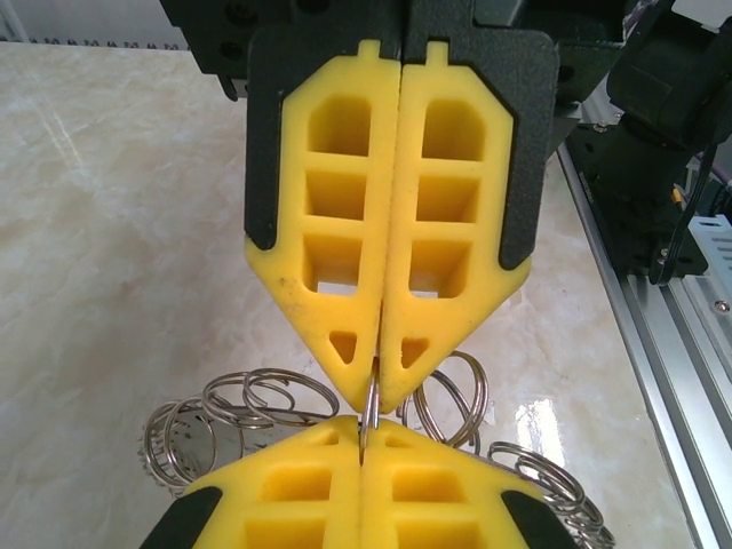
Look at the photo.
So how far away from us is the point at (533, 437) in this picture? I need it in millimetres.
Looks like 266 millimetres.
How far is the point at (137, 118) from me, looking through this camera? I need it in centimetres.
Close to 47.5 centimetres.
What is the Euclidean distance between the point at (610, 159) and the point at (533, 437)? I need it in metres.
Approximately 0.254 metres.
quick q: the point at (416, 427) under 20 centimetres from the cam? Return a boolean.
false
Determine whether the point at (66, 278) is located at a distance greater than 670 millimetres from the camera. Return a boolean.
false
